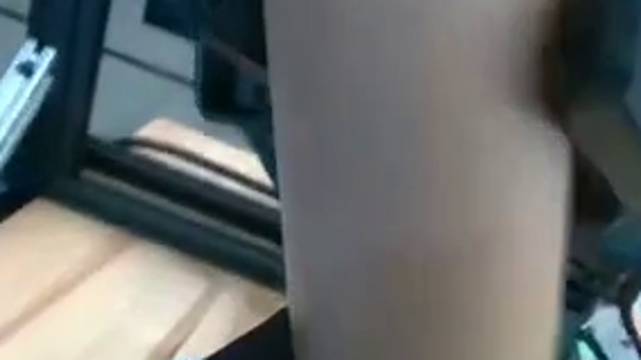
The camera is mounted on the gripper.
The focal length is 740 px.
Comparing how far the point at x=64, y=259 and the point at x=359, y=166 are from the camera, the farther is the point at x=64, y=259.
Seen from the camera, the point at x=46, y=46 lies at a depth of 0.486 m.
The camera sees the point at x=508, y=195 at a depth of 0.072 m.
Checking the point at x=356, y=143 against the point at x=96, y=204, the farther from the camera turns out to be the point at x=96, y=204.
Measured point to point, the point at x=508, y=195 and the point at x=374, y=191 are 0.013 m apart.
The camera is separated from the point at x=374, y=191 by 0.073 m.
